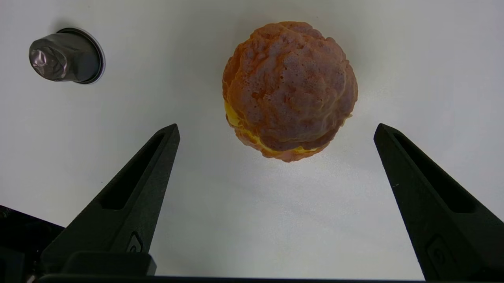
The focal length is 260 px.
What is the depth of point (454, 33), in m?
0.15
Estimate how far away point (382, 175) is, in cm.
19.0
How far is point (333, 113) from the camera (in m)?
0.12
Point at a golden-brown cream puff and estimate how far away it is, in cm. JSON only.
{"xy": [289, 88], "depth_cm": 11.1}
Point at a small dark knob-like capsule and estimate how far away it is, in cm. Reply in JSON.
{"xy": [66, 55], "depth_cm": 14.6}
